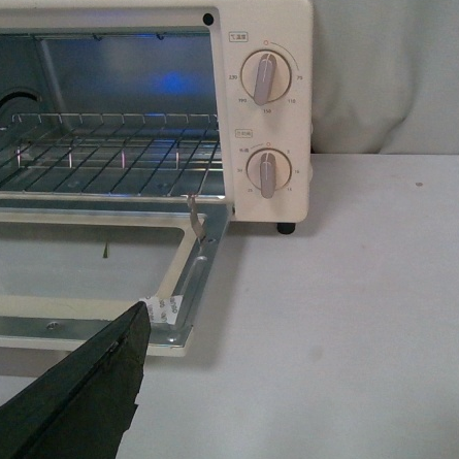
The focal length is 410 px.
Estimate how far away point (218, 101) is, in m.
0.306
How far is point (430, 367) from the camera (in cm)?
26.6
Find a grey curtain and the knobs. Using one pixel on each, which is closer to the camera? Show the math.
Grey curtain: at (440, 61), depth ~ 47.1 cm
Knobs: at (267, 172), depth ~ 31.5 cm
Comparison: 31.5 < 47.1
Answer: knobs
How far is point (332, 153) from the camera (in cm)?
55.6
